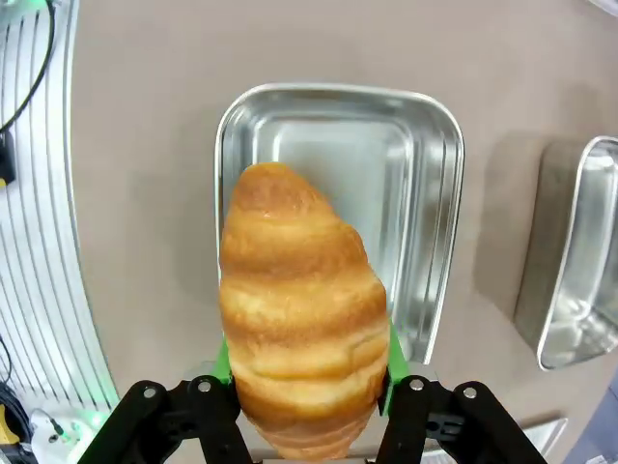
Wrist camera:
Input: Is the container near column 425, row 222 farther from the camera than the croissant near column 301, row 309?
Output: Yes.
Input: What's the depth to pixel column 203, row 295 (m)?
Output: ~0.247 meters.
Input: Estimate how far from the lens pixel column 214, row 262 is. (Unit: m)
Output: ~0.239 meters.
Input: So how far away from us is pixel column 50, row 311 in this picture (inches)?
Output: ~15.6 inches.
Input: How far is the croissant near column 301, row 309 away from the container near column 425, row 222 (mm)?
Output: ~140 millimeters.
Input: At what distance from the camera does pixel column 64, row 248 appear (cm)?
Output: ~36.8 centimeters.
